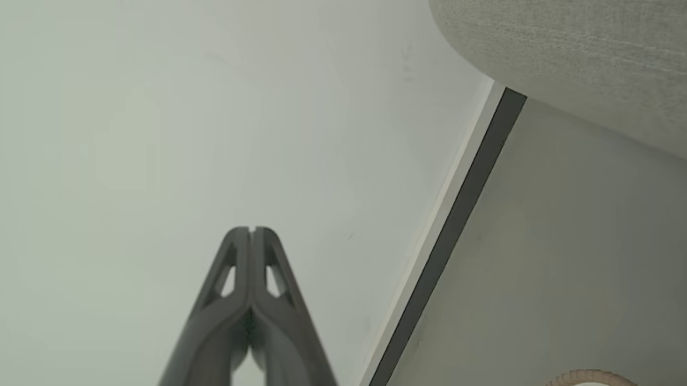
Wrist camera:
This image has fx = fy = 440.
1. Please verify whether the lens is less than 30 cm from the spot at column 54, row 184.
No
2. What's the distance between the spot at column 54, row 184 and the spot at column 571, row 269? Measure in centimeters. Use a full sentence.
A string stretched from the spot at column 54, row 184 to the spot at column 571, row 269 would measure 73.8 cm.
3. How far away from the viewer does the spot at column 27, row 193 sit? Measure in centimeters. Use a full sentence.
From where the picture was taken, the spot at column 27, row 193 is about 57.9 cm away.
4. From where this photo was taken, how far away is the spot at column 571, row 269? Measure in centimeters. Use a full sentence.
The estimated depth of the spot at column 571, row 269 from the camera is 61.5 cm.
